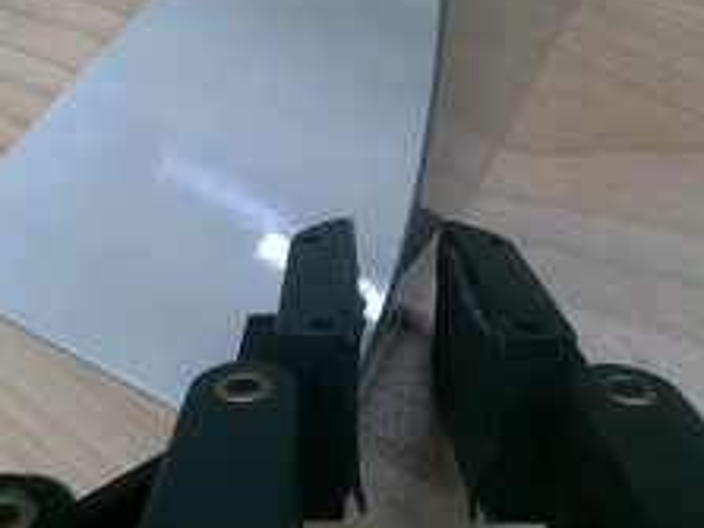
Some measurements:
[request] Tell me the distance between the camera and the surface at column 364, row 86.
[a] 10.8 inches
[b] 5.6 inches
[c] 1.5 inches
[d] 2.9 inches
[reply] b
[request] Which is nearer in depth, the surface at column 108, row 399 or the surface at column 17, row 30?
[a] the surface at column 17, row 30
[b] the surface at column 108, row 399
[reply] b
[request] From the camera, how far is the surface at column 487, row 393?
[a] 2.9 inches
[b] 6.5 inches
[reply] a
